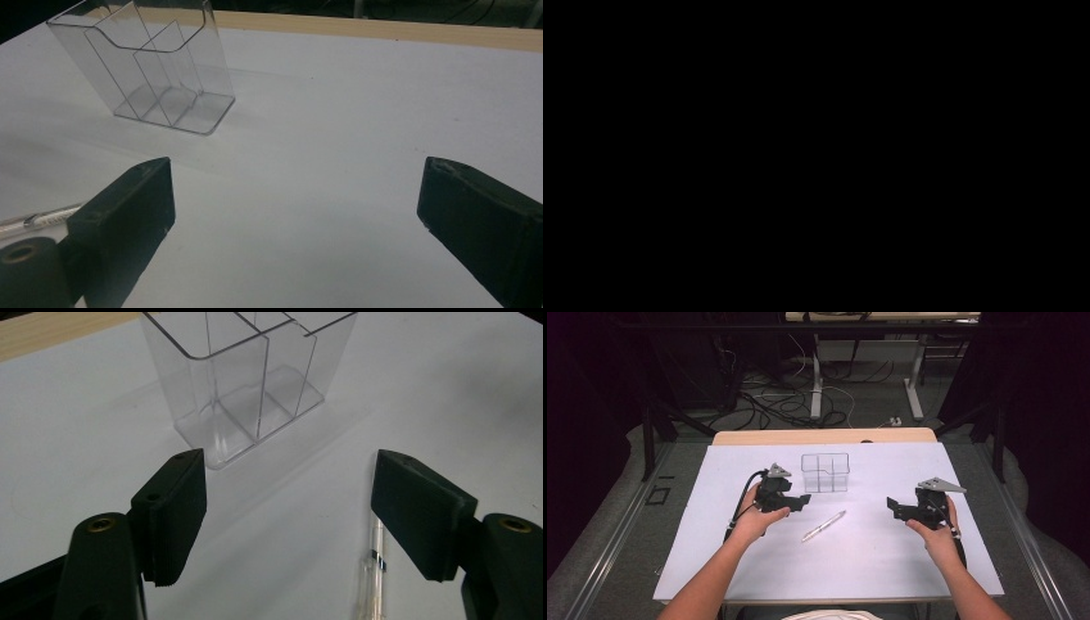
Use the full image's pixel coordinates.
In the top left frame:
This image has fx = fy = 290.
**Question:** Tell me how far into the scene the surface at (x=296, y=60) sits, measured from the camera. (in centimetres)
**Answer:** about 32.7 cm

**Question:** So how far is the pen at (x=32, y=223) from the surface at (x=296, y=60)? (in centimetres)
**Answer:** about 28.8 cm

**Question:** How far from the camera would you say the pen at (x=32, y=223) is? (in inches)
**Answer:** about 8.5 in

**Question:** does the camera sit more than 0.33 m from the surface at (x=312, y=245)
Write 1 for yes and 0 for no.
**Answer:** 0

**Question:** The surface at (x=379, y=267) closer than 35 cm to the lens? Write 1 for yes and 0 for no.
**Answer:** 1

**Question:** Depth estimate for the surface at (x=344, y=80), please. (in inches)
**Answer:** about 11.6 in

